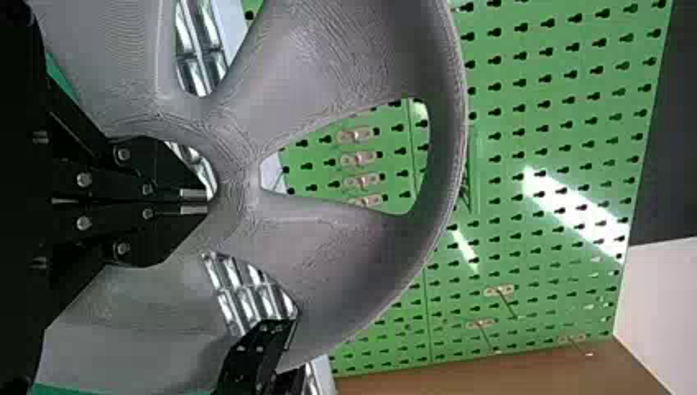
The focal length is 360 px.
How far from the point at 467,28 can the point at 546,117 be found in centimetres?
24.6

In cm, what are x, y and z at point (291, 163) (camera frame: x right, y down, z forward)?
(-11.8, -7.7, 75.1)

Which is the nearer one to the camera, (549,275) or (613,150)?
(613,150)

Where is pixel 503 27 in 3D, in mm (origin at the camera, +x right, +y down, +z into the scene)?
(290, -320, 653)

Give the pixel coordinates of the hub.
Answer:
[235,176]

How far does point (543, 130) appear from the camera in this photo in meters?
0.735

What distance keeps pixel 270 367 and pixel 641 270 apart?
3.799 ft

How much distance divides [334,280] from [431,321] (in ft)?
2.631

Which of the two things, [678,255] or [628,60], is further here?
[678,255]

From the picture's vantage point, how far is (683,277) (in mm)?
993

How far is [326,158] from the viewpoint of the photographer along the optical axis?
2.454 feet

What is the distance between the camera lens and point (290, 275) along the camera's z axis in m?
0.220

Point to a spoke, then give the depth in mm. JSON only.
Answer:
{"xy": [354, 254], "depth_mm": 202}

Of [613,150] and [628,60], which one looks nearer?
[628,60]

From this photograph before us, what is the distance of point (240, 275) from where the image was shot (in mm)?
670

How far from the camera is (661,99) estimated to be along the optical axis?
77.7 centimetres

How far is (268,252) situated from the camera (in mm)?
224

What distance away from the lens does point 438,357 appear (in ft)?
3.204

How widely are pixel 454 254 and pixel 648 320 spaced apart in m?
0.718
